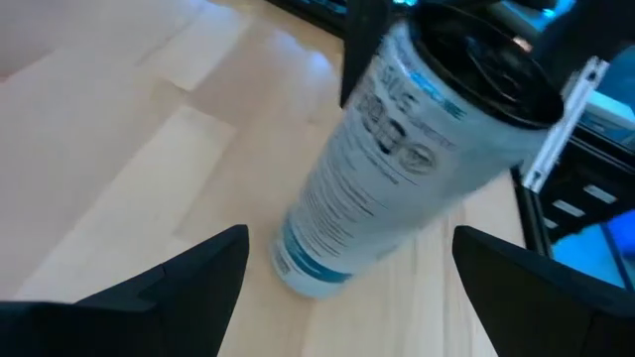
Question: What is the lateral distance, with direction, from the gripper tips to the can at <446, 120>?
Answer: Right 25 millimeters

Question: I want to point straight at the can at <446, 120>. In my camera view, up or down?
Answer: Up

